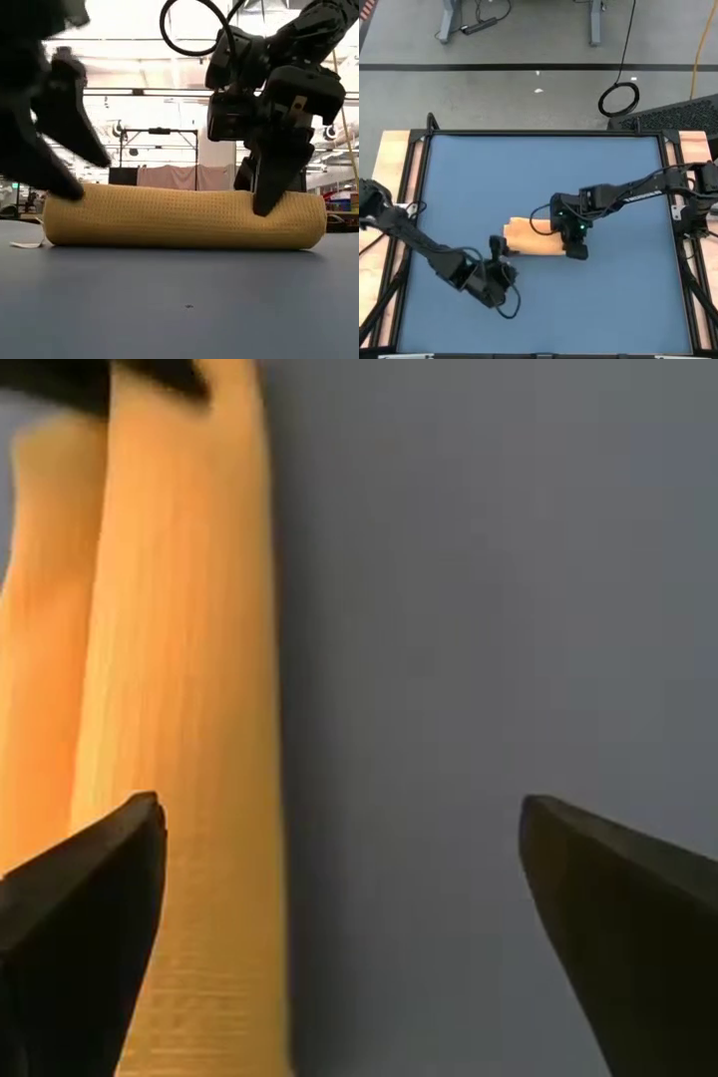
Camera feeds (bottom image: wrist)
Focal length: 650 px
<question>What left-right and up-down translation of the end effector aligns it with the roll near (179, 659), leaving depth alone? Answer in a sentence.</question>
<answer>Move the gripper 3.8 centimetres left and 1.4 centimetres up.</answer>
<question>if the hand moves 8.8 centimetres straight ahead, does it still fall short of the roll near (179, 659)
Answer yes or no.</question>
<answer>No</answer>
